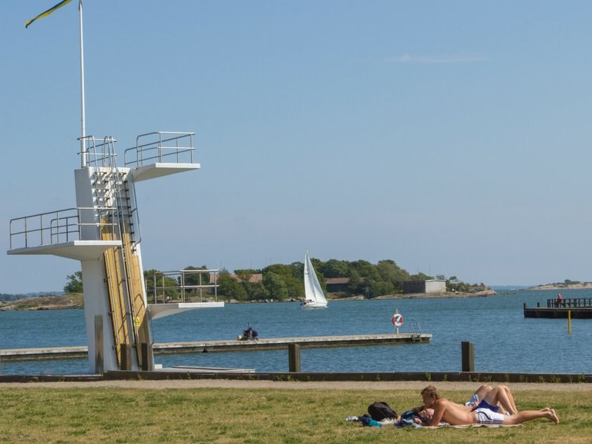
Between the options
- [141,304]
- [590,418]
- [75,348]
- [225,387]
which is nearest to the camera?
[590,418]

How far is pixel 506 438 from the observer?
42.2 feet

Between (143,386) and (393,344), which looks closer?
(143,386)

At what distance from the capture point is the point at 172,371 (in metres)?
24.6

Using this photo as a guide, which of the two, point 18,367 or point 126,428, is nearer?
point 126,428

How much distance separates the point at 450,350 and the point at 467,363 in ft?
122

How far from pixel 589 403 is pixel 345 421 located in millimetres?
4269

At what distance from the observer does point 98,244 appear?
26.5 metres

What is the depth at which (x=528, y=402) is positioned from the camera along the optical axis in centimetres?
1660

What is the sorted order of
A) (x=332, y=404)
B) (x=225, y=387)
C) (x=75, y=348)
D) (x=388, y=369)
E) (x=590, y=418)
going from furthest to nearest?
(x=75, y=348) > (x=388, y=369) > (x=225, y=387) > (x=332, y=404) > (x=590, y=418)

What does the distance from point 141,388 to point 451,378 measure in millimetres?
6555

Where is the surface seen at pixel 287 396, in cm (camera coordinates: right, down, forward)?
(-15, 320, 1866)

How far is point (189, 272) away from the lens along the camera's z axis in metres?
28.6

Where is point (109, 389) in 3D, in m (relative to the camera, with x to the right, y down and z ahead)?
(-3.91, 3.51, 21.39)

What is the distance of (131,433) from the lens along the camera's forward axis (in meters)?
14.4

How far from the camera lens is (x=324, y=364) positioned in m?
46.5

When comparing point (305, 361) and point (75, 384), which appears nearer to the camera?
point (75, 384)

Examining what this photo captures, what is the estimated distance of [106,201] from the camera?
2788 cm

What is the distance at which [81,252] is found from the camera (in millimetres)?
27136

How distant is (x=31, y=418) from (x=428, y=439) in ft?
22.1

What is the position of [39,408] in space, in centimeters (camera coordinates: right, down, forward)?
(-446, 324, 1779)

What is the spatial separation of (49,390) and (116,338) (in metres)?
6.25

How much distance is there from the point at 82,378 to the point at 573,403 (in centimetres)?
1315
